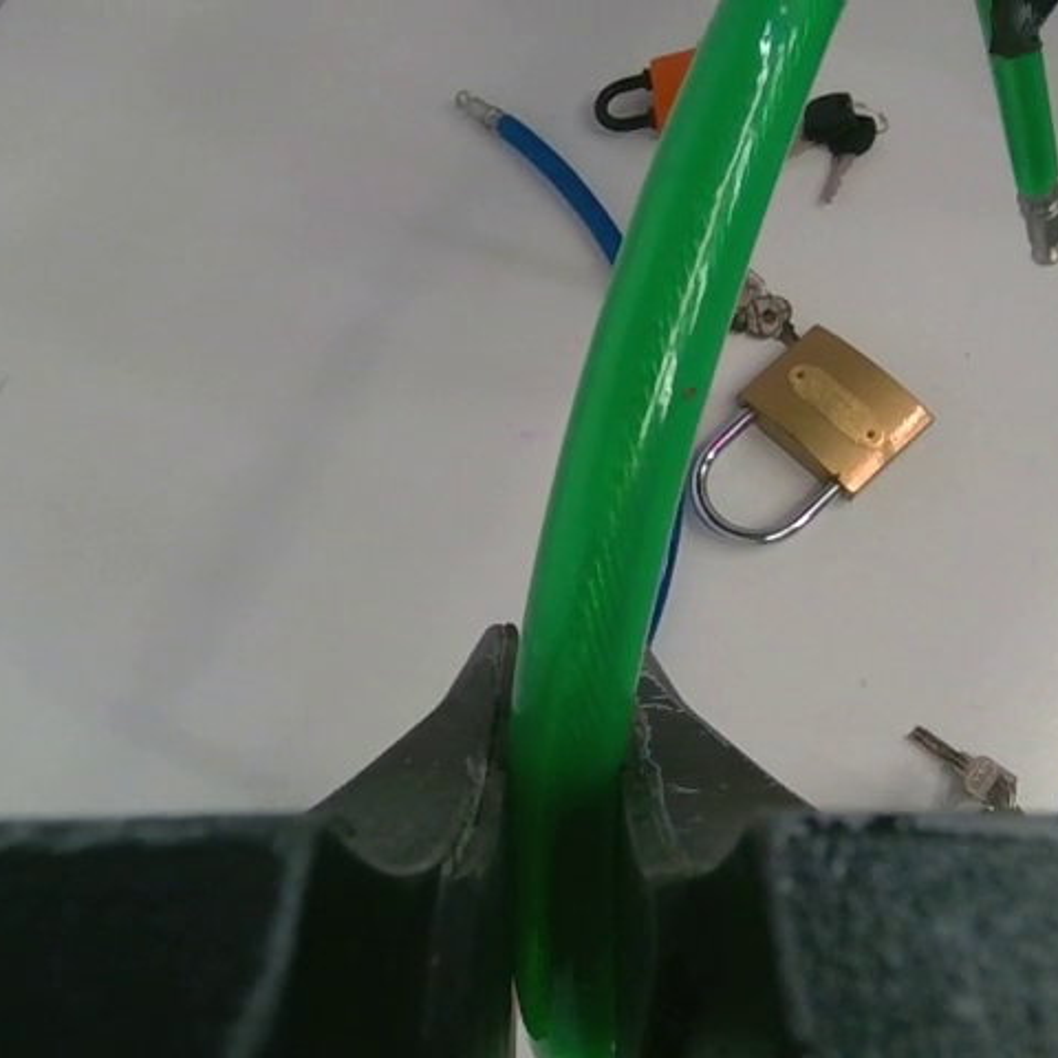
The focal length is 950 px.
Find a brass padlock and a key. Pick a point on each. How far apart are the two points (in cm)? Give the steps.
Brass padlock: pixel (823, 402), depth: about 40.1 cm
Key: pixel (984, 776), depth: about 35.5 cm
Difference in the image plane: about 15.5 cm
Depth difference = 40.1 - 35.5 = 4.6 cm
Total distance = sqrt(difference in the image plane^2 + depth difference^2) = sqrt(15.5^2 + 4.6^2) = 16.2 cm
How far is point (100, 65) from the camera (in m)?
0.55
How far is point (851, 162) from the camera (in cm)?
45.9
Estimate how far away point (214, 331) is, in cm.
47.4
